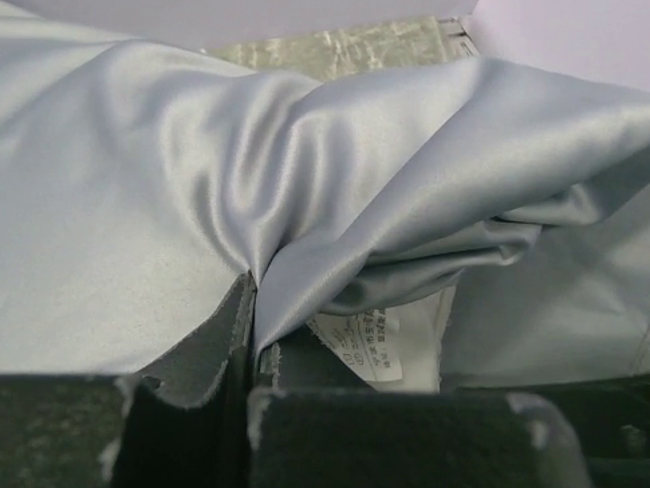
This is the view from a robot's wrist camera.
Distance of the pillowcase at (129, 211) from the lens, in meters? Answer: Approximately 0.180 meters.
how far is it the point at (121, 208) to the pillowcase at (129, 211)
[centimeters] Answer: Best guess: 0.4 centimeters.
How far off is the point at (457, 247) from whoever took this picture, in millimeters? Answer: Roughly 147 millimeters from the viewpoint.
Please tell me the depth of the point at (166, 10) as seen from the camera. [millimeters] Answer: The camera is 549 millimeters from the point at (166, 10).
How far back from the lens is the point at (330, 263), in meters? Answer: I'd estimate 0.118 meters.
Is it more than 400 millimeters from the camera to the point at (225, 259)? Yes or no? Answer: No.
